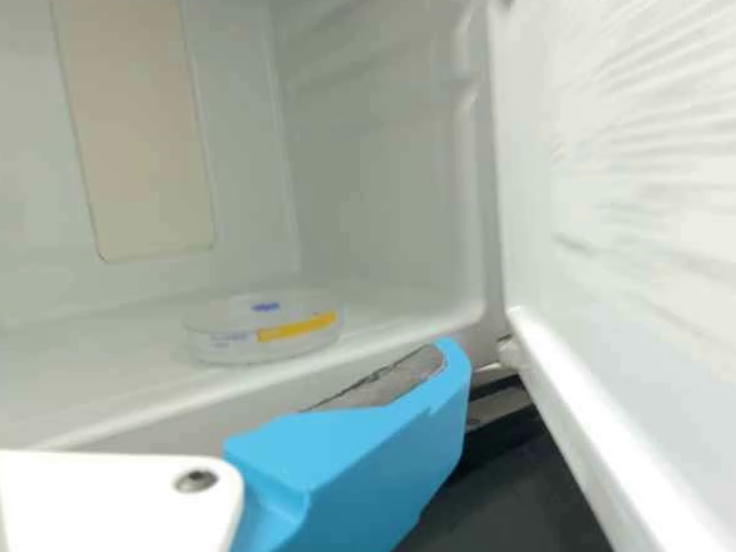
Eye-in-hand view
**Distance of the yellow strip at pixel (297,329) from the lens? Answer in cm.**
35.7 cm.

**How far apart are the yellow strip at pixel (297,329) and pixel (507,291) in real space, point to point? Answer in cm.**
13.6 cm.

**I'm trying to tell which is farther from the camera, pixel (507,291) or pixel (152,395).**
Pixel (507,291).

